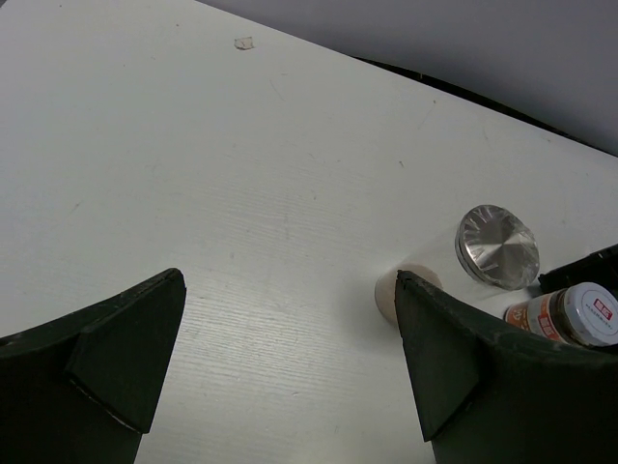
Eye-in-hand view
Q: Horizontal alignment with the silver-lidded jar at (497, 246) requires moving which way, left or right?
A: right
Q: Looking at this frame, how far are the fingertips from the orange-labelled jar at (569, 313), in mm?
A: about 341 mm
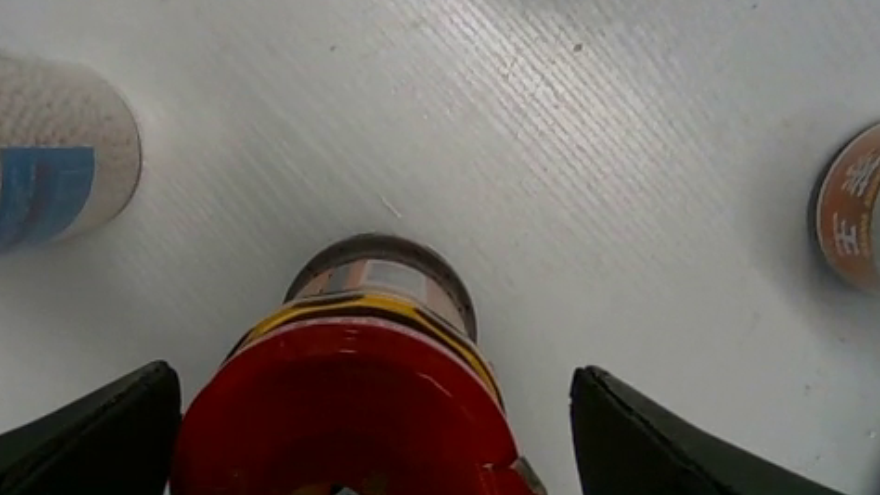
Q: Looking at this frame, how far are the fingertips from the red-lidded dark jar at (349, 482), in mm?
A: about 27 mm
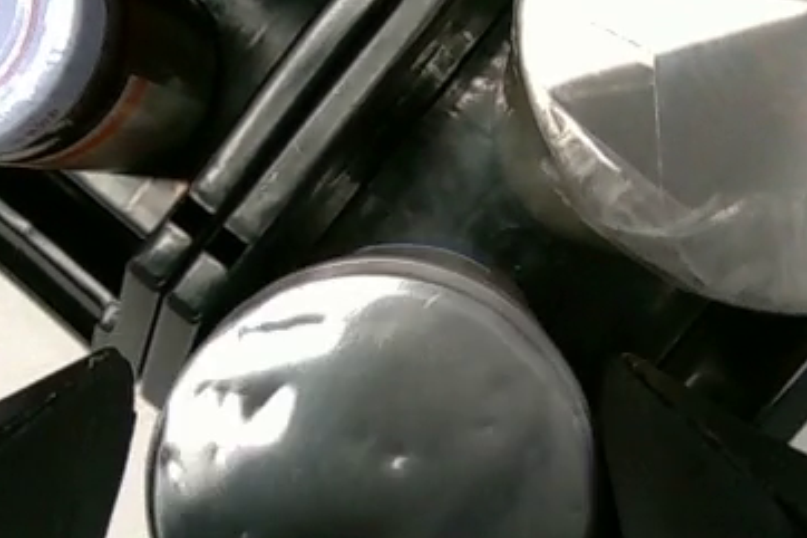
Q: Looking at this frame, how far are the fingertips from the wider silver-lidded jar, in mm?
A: about 88 mm
